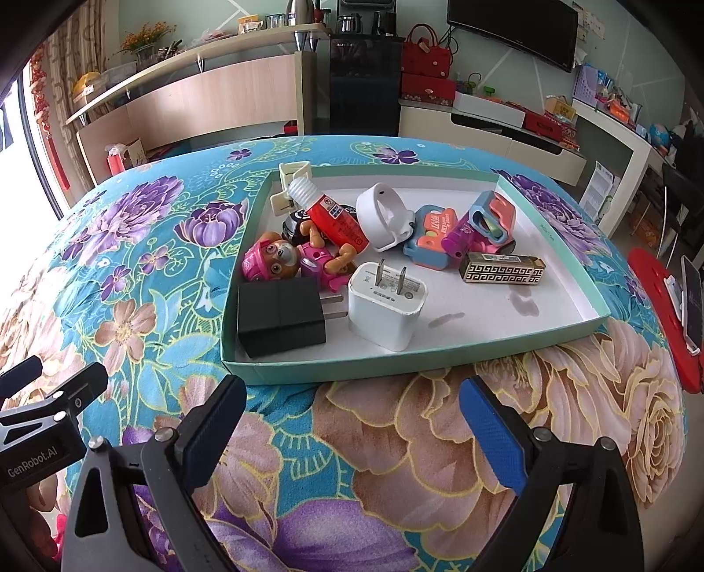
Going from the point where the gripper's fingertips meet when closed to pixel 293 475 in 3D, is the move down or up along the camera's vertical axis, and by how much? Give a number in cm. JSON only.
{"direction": "down", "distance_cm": 5.4}

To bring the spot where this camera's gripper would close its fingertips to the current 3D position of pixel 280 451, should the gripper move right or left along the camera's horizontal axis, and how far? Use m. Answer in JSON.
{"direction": "left", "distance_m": 0.039}

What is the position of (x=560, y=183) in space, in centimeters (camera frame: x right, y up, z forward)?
(147.0, 83.4, 132.8)

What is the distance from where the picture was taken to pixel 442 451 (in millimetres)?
125

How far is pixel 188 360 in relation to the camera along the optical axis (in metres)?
0.154

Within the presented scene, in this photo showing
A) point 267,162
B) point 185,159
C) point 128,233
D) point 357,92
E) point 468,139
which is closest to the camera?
point 128,233

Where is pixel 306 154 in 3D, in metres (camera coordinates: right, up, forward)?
(-0.065, 0.217, 0.349)

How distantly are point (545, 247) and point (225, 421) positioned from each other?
30.4 cm

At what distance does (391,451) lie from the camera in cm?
12.7

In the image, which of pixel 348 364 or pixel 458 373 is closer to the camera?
pixel 348 364

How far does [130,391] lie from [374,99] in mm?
1322

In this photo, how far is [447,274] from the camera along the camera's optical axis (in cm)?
20.4

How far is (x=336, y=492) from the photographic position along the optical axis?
0.113 m

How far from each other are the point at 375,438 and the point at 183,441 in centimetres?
10.0

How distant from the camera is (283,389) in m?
0.150

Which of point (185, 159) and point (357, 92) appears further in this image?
point (357, 92)

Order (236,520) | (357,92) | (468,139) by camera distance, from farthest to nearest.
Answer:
(468,139), (357,92), (236,520)

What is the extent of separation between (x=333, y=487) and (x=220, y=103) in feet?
5.434

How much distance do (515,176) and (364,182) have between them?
263 millimetres

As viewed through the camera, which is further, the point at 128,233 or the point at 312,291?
the point at 128,233

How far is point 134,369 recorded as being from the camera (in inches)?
5.74

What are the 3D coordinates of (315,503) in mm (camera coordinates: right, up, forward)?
(-18, -102, 108)

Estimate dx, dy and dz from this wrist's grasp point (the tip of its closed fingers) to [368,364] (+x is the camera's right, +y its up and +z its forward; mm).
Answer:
(8, 5, 7)

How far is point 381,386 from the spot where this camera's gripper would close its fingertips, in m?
0.030

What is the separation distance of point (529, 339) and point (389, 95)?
4.145 ft

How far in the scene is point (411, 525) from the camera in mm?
100

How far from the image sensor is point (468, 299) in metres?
0.189
